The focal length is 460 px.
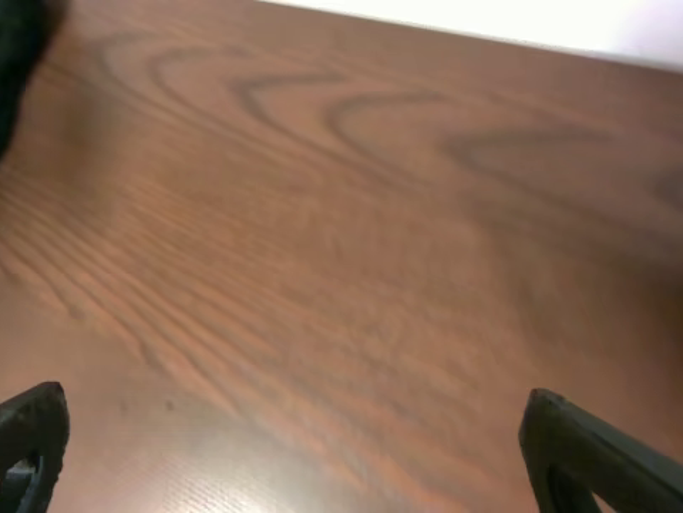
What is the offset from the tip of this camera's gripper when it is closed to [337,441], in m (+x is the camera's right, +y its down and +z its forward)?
(0.007, 0.086, 0.208)

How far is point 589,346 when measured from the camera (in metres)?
0.297

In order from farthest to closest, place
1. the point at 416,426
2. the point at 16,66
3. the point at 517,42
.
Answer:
1. the point at 16,66
2. the point at 517,42
3. the point at 416,426

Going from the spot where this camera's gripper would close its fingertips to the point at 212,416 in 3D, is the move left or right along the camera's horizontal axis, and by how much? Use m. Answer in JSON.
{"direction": "left", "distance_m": 0.082}

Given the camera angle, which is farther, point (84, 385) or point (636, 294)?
point (84, 385)

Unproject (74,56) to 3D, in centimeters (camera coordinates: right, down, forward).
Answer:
(-29.3, -22.0, 47.5)

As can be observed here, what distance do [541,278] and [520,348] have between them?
4.9 cm

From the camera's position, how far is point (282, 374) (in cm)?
32.3

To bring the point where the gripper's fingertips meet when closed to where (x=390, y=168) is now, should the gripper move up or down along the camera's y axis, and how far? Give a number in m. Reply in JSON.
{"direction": "up", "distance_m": 0.102}

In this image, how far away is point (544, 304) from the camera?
0.310m

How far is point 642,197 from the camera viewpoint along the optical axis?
32.2 cm

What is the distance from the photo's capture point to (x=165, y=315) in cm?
35.3

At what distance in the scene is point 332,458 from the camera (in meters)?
0.299

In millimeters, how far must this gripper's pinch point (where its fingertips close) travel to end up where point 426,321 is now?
234

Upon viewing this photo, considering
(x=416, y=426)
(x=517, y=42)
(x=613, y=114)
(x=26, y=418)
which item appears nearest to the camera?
(x=26, y=418)

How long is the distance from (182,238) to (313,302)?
0.127m

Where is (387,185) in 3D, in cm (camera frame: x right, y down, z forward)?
(3.4, -5.4, 35.7)

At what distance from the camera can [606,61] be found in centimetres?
35.9

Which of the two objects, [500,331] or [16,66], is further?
[16,66]

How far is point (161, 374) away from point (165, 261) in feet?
0.299

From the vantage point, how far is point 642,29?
0.332 m

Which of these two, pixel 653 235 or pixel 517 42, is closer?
pixel 653 235

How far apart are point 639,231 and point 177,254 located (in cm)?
33.0

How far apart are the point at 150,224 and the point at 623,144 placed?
1.197ft

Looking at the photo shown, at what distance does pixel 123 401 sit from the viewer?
0.335 meters

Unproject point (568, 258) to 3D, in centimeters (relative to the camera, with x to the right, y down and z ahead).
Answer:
(14.7, 0.1, 31.7)

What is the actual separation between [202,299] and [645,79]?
14.22 inches
